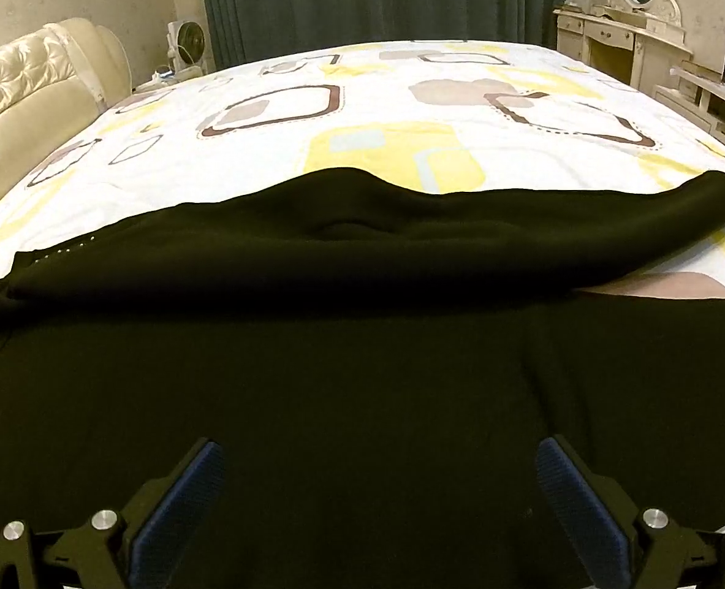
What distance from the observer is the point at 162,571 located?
0.060 m

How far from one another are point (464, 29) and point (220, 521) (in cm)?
303.3

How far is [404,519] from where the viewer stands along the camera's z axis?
0.127 meters

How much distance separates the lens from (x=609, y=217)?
10.02 inches

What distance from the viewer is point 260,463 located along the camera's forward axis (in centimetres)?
15.0

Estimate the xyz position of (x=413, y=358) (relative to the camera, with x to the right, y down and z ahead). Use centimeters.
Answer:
(2.5, 3.2, 18.4)

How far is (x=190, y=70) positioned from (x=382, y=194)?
2.192 meters

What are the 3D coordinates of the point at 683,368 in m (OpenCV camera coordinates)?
(0.184, 0.037, 0.156)

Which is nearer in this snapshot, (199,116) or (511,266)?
(511,266)

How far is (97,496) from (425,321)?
202 millimetres

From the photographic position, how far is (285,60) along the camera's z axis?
1146 mm

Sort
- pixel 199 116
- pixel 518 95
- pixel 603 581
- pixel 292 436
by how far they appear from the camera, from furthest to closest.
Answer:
1. pixel 199 116
2. pixel 518 95
3. pixel 292 436
4. pixel 603 581

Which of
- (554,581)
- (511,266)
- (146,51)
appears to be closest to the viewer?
(554,581)

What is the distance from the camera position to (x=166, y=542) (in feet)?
0.214

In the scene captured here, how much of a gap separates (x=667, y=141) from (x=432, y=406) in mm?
578

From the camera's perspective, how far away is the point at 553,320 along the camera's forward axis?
19.2 cm

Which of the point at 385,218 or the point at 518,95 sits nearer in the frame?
the point at 385,218

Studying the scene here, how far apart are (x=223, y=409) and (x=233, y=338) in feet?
0.150

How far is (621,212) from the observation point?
26.0 centimetres

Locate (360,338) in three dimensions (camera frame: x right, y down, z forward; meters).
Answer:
(-0.001, 0.023, 0.196)

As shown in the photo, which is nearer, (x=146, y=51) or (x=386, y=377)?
(x=386, y=377)

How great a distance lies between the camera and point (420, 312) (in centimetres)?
20.6

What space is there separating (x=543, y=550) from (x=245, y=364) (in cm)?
16.6
